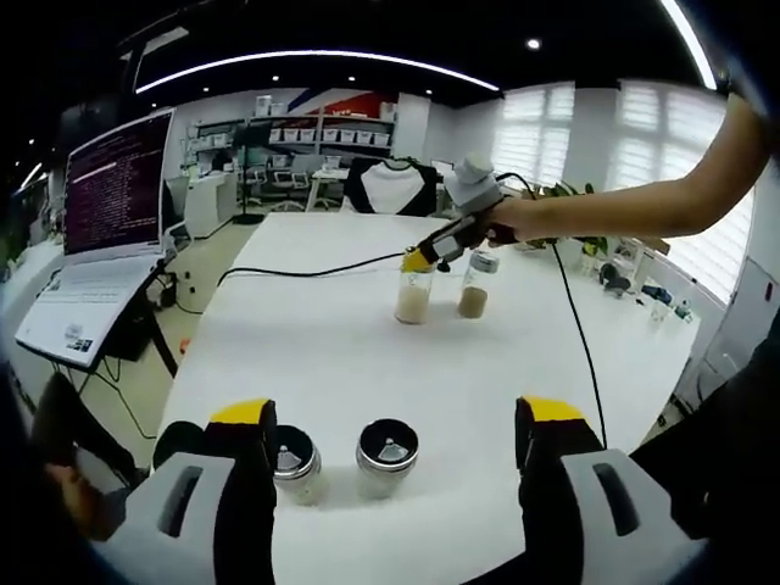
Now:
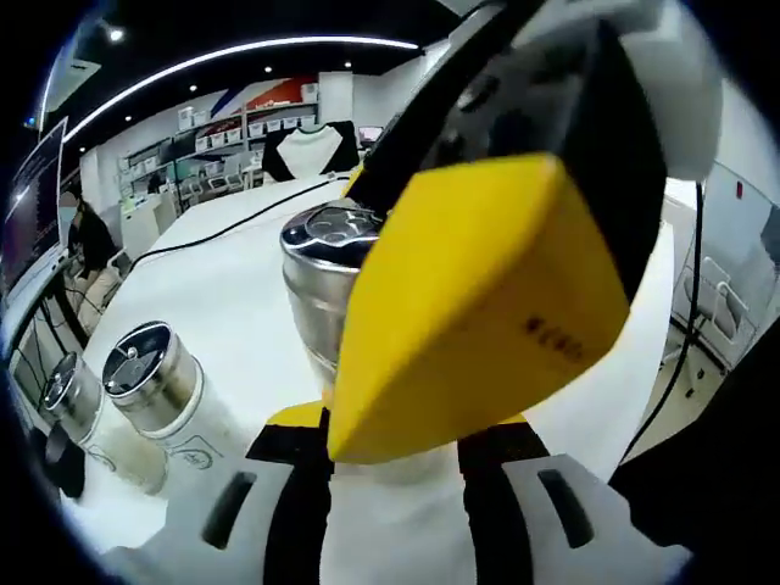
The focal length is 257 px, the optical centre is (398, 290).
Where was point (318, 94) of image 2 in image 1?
[395, 115]
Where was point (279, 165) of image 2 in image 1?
[361, 194]
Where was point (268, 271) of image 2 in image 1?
[383, 337]
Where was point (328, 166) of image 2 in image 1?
[406, 207]
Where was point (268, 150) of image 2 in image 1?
[352, 175]
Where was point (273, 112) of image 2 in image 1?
[349, 122]
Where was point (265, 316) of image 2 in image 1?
[391, 383]
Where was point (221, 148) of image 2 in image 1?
[292, 144]
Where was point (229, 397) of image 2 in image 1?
hidden
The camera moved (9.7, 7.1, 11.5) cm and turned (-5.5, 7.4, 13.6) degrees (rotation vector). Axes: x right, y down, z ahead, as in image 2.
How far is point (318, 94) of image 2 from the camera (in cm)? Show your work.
In image 1: (395, 115)
Lens distortion: too large to triangulate
Depth by eye ≈ 364.9 cm
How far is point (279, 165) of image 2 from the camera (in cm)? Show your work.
In image 1: (361, 194)
Lens distortion: too large to triangulate
Depth by eye ≈ 102.2 cm
